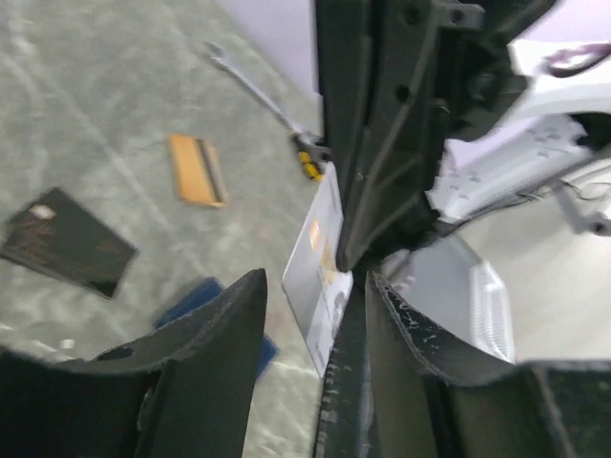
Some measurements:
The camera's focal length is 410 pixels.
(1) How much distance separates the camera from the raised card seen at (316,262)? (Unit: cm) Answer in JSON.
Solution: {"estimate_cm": 15.3}
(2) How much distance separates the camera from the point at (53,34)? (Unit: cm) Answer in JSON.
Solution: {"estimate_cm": 42.8}
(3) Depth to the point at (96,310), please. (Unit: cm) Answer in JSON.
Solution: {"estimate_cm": 33.7}
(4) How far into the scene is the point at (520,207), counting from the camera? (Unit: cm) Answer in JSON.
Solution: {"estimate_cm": 113.3}
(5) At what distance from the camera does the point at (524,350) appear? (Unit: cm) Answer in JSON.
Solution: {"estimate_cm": 171.7}
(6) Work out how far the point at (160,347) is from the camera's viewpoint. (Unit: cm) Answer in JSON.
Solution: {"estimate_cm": 8.0}
